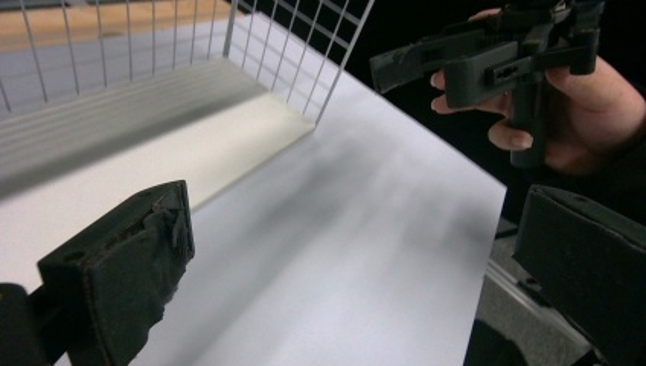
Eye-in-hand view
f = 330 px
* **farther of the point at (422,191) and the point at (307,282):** the point at (422,191)
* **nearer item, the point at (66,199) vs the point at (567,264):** the point at (567,264)
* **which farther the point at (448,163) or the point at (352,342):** the point at (448,163)
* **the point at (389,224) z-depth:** 354 mm
